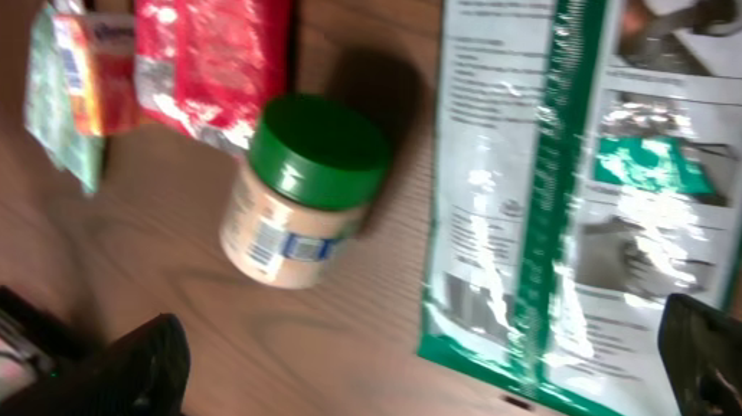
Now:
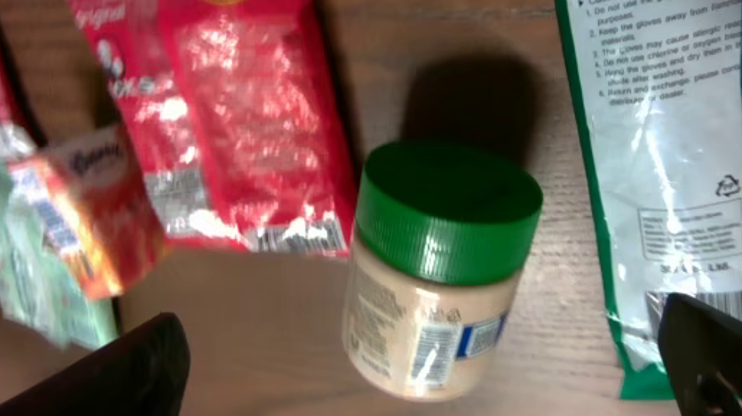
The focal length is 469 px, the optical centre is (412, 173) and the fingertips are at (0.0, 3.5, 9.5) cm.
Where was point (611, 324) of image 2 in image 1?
[422, 290]
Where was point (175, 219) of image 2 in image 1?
[147, 94]
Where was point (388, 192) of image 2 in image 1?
[268, 123]
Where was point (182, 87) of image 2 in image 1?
[177, 2]
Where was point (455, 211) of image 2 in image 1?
[310, 151]
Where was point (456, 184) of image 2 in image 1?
[324, 136]
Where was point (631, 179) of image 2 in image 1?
[454, 181]
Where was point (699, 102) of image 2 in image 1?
[505, 138]
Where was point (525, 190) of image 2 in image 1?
[373, 155]
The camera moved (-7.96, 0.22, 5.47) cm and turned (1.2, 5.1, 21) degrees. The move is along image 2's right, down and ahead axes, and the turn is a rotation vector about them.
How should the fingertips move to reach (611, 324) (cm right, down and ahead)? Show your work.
Match in image 1: (422, 290)
Lens distortion: small
With the camera's turn undone = (422, 290) rotated by (-1.2, -5.1, -21) degrees = (424, 296)
Parallax in x = 424 - 611 = -187 px
Pixels from centre = 424 - 412 = 12 px
Depth = (focal length * move right - pixels from centre * move ahead) / parallax = (469 * (-7.96) - 12 * 5.47) / (-187) = (-3733.24 - 65.64) / (-187) = -3798.88 / (-187) = 20.3 cm
Right of the camera = (x - centre x) * depth / focal length = (611 - 412) * 20.3 / 469 = 8.6 cm
Down from the camera = (y - centre y) * depth / focal length = (324 - 173) * 20.3 / 469 = 6.5 cm
From the fingertips = (right, down, depth) - fingertips = (8.6, 6.5, 20.3) - (0.0, 3.5, 9.5) = (8.6, 3.0, 10.8) cm
Is that point where the fingertips would close? no
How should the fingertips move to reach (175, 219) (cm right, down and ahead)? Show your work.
Match in image 1: (147, 94)
Lens distortion: small
With the camera's turn undone = (147, 94) rotated by (-1.2, -5.1, -21) degrees = (80, 213)
Parallax in x = 80 - 175 = -95 px
Pixels from centre = 80 - 412 = -332 px
Depth = (focal length * move right - pixels from centre * move ahead) / parallax = (469 * (-7.96) - (-332) * 5.47) / (-95) = (-3733.24 - (-1816.04)) / (-95) = -1917.2 / (-95) = 20.2 cm
Right of the camera = (x - centre x) * depth / focal length = (175 - 412) * 20.2 / 469 = -10.2 cm
Down from the camera = (y - centre y) * depth / focal length = (219 - 173) * 20.2 / 469 = 2.0 cm
From the fingertips = (right, down, depth) - fingertips = (-10.2, 2.0, 20.2) - (0.0, 3.5, 9.5) = (-10.2, -1.5, 10.7) cm
Is that point where the fingertips would close? no
